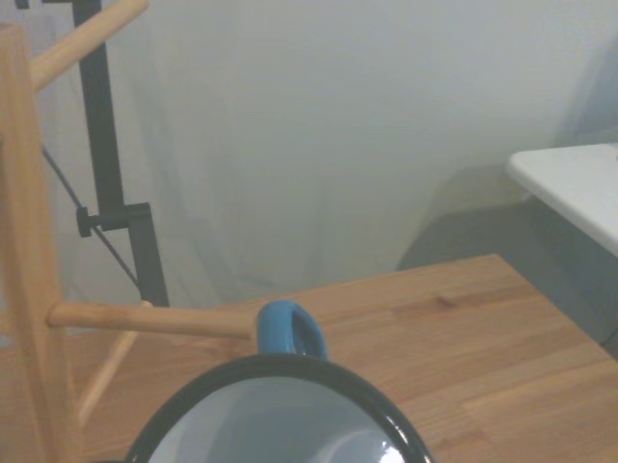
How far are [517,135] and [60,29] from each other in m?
0.707

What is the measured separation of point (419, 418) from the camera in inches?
19.31

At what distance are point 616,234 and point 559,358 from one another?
27.9 cm

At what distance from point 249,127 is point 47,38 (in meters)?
0.260

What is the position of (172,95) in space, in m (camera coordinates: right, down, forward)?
(-0.164, -0.169, 0.724)

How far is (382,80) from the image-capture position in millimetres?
824

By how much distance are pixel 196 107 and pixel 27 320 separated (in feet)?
1.819

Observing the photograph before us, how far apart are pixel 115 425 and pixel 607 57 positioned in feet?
3.009

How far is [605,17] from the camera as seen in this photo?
35.91 inches

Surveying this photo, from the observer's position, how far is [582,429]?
49.8cm

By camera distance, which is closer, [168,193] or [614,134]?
[168,193]

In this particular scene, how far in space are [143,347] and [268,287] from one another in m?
0.454

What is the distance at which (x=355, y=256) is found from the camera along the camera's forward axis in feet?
3.303

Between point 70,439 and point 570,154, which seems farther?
point 570,154

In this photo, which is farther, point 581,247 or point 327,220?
point 581,247

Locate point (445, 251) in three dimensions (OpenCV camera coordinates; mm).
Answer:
(253, 30, 1089)

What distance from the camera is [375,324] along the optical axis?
0.579 m

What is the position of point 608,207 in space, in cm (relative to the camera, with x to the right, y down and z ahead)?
(41.4, -3.7, 82.4)

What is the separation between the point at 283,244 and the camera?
93.1cm

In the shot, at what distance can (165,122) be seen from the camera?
2.432ft

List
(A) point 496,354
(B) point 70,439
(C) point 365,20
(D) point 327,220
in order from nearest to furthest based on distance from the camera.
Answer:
(B) point 70,439
(A) point 496,354
(C) point 365,20
(D) point 327,220

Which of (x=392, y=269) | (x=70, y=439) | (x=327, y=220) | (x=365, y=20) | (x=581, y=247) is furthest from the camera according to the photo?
(x=581, y=247)

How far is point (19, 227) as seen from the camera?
206 millimetres
